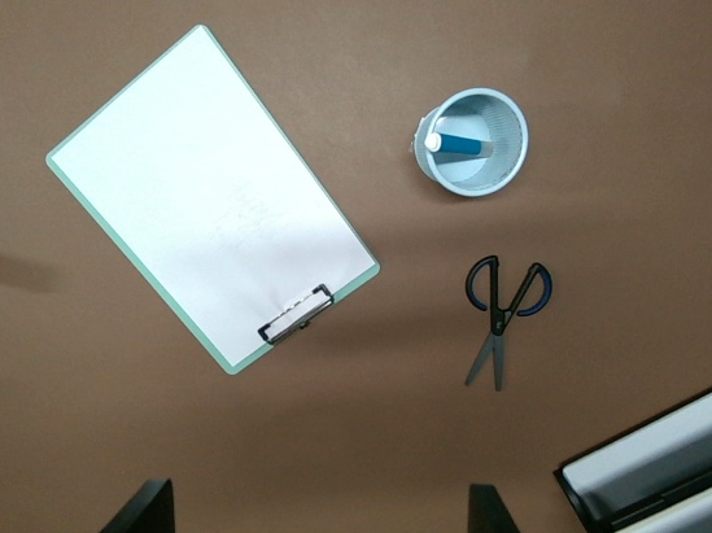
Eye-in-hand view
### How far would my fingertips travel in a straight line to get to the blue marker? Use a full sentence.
From the end effector fingertips to the blue marker it is 33.4 cm.

